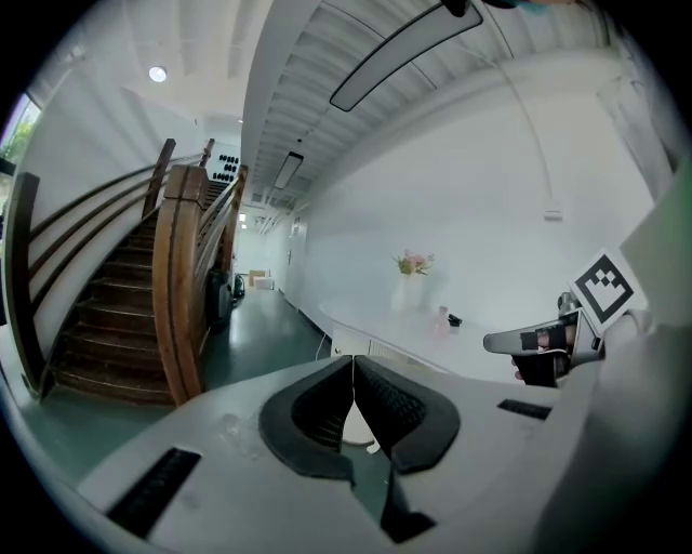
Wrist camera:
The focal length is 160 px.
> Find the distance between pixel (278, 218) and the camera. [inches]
156.7 in
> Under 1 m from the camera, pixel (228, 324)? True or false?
false
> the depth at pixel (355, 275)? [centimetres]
154.1 cm
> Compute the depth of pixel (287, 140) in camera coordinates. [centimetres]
177.0 cm
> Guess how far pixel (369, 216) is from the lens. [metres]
1.432 m
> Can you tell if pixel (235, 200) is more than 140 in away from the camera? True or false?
false
